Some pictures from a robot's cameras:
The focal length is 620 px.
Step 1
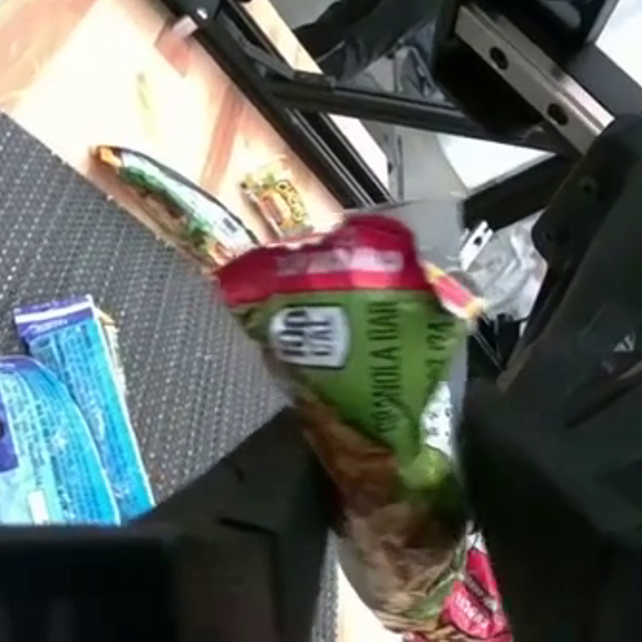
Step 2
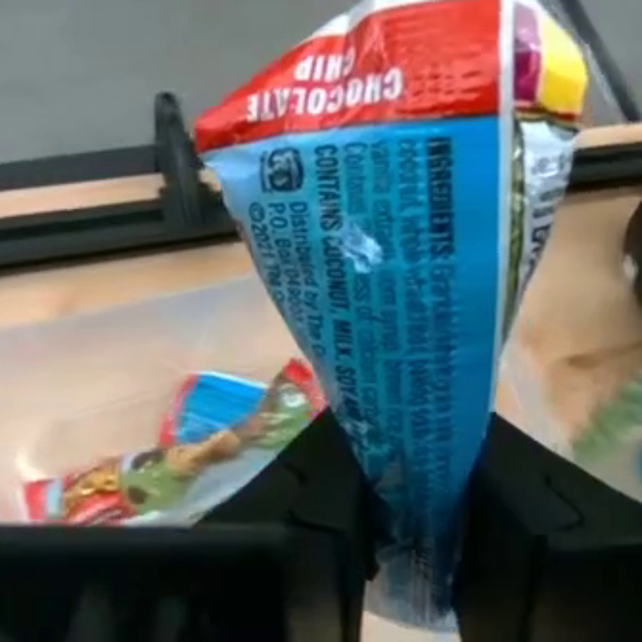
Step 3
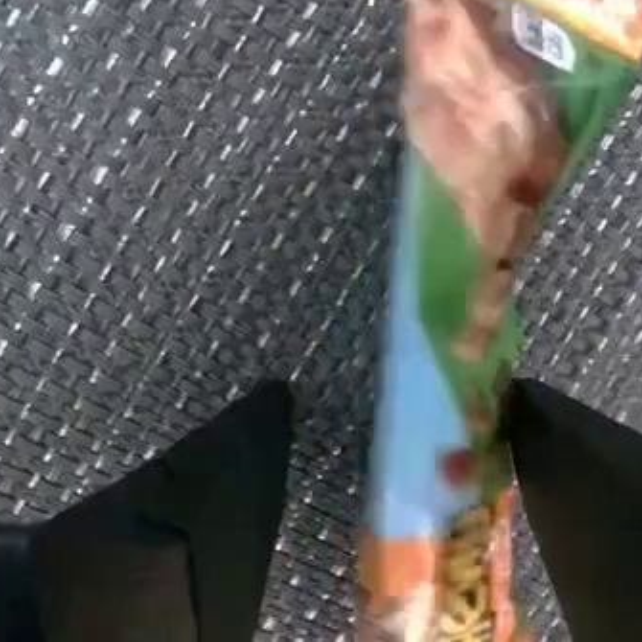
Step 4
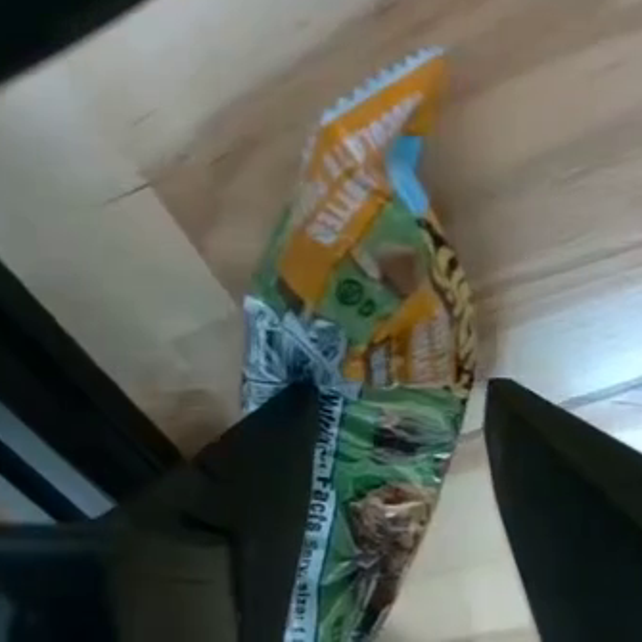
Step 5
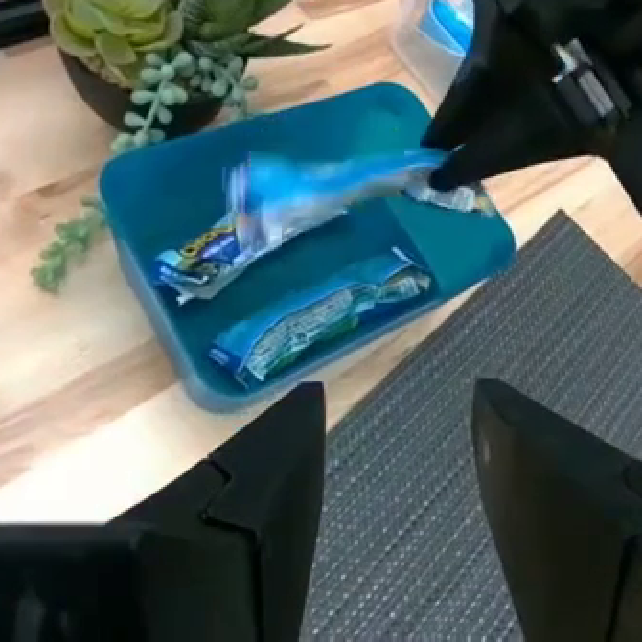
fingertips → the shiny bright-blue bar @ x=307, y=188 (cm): 17.8
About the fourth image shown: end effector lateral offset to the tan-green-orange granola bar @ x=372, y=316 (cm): 0.7 left
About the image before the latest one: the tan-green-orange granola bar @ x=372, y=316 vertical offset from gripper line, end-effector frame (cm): 2.4 up
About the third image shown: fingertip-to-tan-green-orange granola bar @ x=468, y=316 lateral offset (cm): 0.8 right
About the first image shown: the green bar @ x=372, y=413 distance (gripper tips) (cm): 3.8
